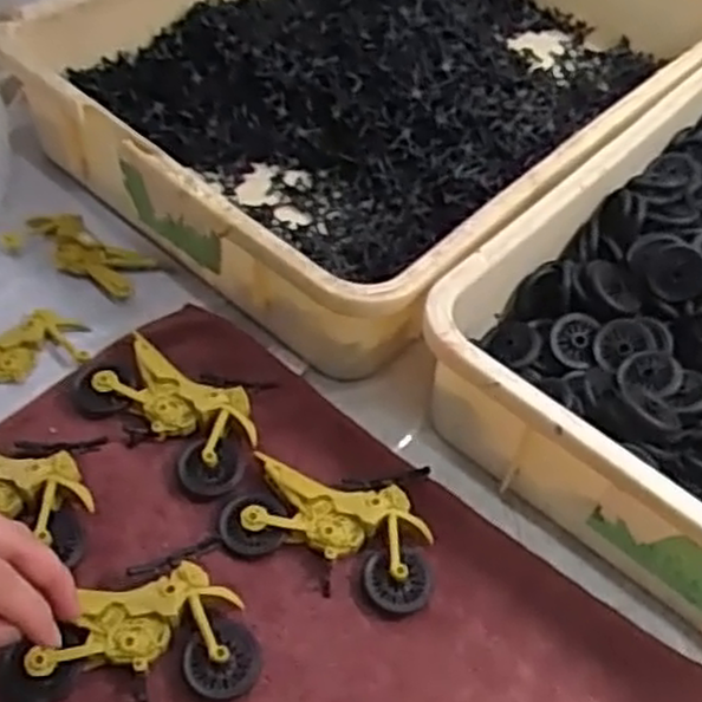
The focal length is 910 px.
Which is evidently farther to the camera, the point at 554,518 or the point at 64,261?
the point at 64,261

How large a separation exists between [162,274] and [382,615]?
27.9 centimetres

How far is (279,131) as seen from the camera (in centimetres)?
69.3

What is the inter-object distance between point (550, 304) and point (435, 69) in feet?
0.738

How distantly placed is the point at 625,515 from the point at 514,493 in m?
0.078

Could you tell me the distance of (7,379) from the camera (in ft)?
1.822

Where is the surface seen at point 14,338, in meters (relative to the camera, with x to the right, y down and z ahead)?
(-0.207, -0.008, 0.567)

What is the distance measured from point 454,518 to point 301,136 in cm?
32.4

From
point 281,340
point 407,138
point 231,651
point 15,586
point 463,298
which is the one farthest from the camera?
point 407,138

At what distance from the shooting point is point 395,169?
26.68 inches

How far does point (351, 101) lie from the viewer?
69.0 centimetres

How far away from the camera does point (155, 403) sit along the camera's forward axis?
1.750 ft

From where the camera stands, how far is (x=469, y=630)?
0.480 meters

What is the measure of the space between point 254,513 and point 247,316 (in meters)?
0.158

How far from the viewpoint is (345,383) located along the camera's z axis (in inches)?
22.90

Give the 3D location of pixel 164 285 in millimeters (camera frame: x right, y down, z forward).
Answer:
(-126, -44, 620)

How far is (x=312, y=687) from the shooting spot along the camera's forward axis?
451 millimetres

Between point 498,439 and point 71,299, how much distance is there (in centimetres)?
29.5

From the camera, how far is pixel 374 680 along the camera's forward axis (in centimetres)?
45.6

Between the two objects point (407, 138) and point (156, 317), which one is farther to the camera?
point (407, 138)

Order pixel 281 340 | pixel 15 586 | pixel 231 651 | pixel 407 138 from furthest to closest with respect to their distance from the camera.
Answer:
pixel 407 138
pixel 281 340
pixel 231 651
pixel 15 586

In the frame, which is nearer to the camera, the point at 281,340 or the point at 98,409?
the point at 98,409

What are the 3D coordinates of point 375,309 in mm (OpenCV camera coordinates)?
(13, -23, 502)
